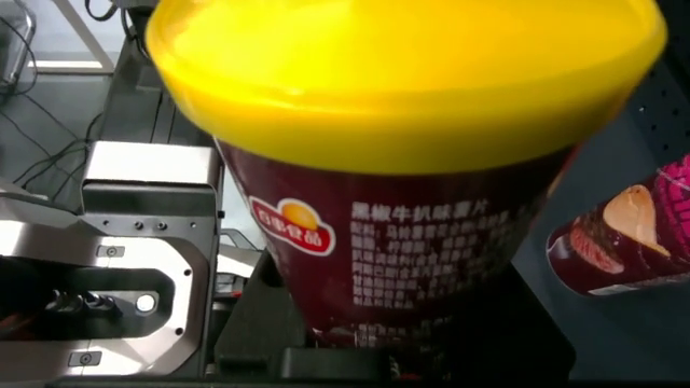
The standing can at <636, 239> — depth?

Roughly 0.216 m.

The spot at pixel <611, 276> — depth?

Roughly 0.239 m.

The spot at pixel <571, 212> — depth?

Roughly 0.314 m.

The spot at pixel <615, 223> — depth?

Roughly 0.233 m.

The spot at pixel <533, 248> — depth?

Roughly 0.298 m.

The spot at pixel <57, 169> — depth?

Roughly 1.276 m.

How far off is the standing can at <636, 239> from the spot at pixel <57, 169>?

Roughly 1.616 m in a straight line.

